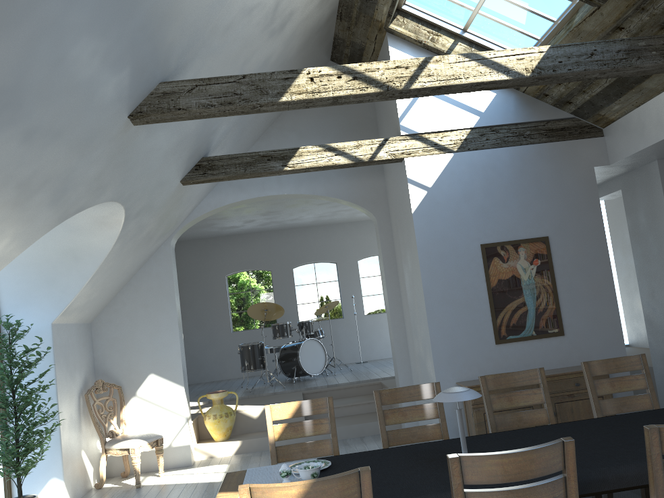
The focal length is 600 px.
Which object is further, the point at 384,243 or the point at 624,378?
the point at 384,243

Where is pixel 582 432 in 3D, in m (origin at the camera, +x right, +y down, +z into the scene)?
(1.37, 1.01, 3.29)

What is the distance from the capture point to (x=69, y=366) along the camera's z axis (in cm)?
631

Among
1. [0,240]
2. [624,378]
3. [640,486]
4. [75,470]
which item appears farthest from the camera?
[75,470]

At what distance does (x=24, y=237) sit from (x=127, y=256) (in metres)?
2.29

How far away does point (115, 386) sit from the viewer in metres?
6.97

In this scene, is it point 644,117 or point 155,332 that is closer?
point 644,117

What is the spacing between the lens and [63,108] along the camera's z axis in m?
3.46

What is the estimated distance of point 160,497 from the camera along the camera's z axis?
19.1ft

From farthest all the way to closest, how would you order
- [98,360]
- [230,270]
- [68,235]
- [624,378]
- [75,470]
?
[230,270]
[98,360]
[75,470]
[68,235]
[624,378]

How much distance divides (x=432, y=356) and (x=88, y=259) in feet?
11.8

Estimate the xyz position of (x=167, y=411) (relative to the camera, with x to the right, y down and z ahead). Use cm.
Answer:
(-196, 193, 709)

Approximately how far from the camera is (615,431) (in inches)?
127

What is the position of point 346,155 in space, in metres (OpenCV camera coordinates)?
(0.15, -0.98, 6.30)

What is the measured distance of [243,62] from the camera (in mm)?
5290

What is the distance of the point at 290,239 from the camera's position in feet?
41.4

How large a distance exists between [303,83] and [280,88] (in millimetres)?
173

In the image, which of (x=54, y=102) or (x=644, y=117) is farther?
(x=644, y=117)

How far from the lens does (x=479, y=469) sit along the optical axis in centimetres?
211

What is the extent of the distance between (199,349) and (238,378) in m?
1.00

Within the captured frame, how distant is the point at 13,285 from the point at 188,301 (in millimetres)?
6463

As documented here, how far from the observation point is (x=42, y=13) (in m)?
2.78

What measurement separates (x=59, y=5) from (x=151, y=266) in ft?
15.5
